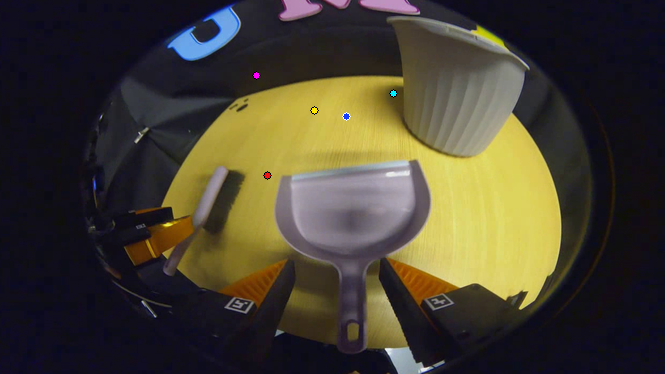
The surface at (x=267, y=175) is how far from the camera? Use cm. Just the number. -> 33.5
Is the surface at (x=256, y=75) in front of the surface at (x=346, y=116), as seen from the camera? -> no
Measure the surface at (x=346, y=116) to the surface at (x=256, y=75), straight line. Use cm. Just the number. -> 43.0
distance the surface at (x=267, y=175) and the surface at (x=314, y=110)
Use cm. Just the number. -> 22.6
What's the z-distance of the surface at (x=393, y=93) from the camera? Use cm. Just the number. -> 37.4
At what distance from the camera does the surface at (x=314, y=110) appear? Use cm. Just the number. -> 40.0
